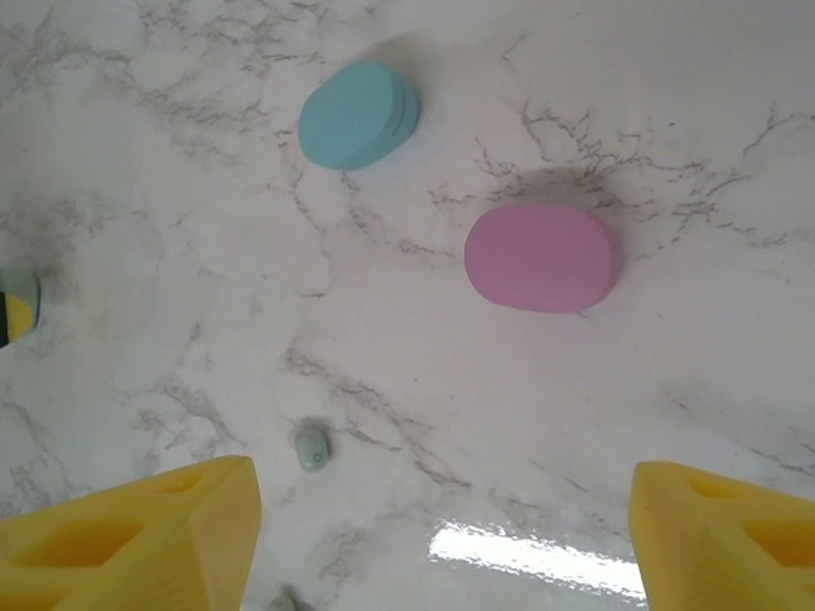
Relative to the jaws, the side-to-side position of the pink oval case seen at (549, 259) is 3.8 centimeters right.
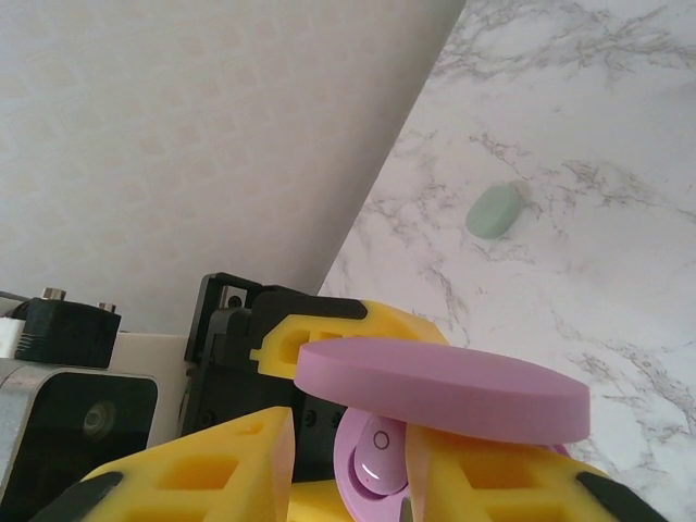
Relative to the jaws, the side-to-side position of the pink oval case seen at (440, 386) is 1.4 centimeters right.
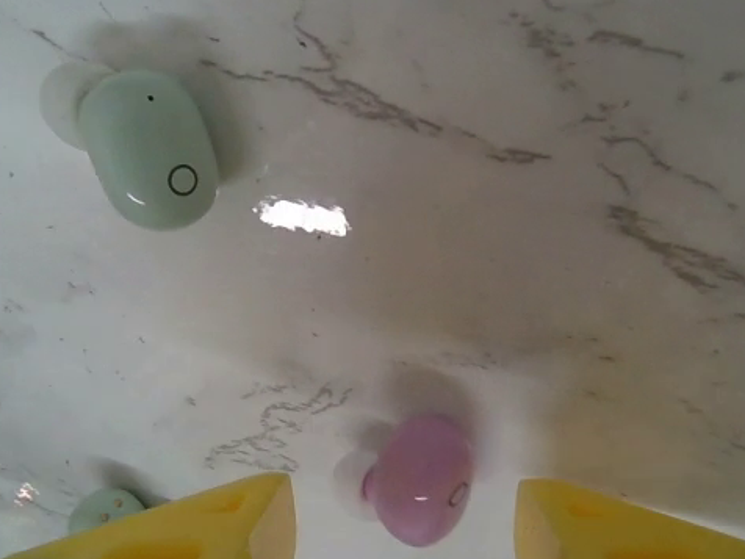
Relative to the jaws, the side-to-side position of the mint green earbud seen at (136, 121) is 3.4 centimeters left.
